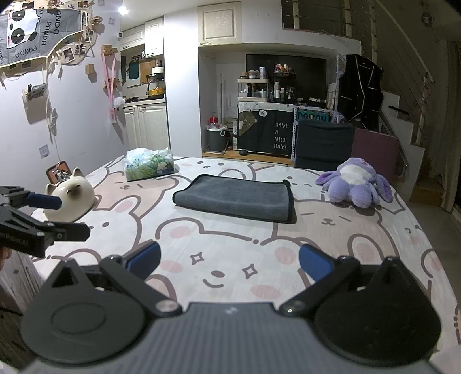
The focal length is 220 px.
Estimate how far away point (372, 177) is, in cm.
55.3
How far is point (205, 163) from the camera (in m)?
0.811
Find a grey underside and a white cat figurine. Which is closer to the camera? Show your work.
Grey underside: at (260, 200), depth ~ 55.1 cm
White cat figurine: at (75, 192), depth ~ 48.1 cm
Compare the depths: 48.1 < 55.1
Closer to the camera: white cat figurine
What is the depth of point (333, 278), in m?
0.069
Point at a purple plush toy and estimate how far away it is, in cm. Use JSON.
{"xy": [353, 182], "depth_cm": 52.5}
